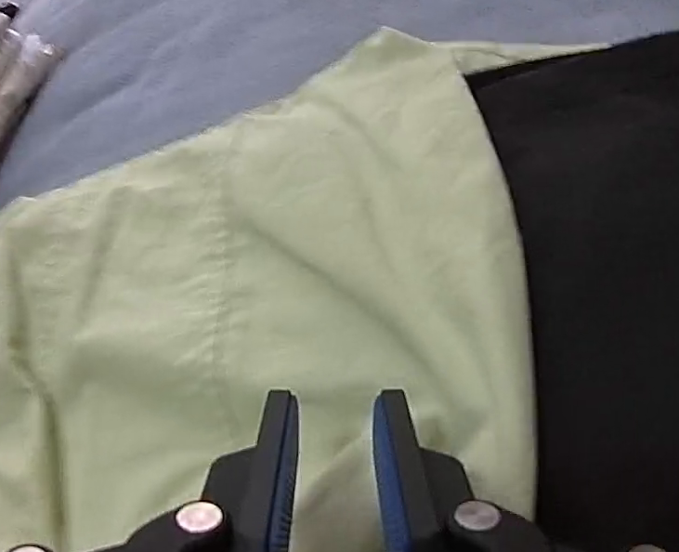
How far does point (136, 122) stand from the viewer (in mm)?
318

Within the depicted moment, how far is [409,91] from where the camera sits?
19.2 centimetres

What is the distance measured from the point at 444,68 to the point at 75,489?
0.660 feet

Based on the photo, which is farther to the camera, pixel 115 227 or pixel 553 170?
pixel 115 227

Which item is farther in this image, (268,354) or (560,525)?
(268,354)

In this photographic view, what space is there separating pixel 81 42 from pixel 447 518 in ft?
1.667

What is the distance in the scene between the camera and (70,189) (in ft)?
0.819

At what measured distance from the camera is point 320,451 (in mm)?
145

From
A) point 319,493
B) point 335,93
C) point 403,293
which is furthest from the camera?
point 335,93

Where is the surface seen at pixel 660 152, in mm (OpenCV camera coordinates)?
(95, -36, 146)

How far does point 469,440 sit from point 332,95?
139mm

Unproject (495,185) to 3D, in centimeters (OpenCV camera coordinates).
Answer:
(4.4, -2.5, 15.5)

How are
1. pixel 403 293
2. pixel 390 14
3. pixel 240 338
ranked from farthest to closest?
pixel 390 14
pixel 240 338
pixel 403 293

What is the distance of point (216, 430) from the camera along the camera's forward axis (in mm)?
167

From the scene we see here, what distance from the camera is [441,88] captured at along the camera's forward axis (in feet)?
0.611

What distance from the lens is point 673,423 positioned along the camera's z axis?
4.31 inches

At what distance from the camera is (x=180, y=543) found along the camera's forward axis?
7.2cm

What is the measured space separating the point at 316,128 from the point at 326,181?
2.6 cm

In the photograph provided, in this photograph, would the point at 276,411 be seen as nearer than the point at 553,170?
Yes

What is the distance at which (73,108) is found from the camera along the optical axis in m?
0.377

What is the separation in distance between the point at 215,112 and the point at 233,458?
22.4 cm

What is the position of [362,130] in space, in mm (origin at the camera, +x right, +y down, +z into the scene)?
(8, -49, 189)
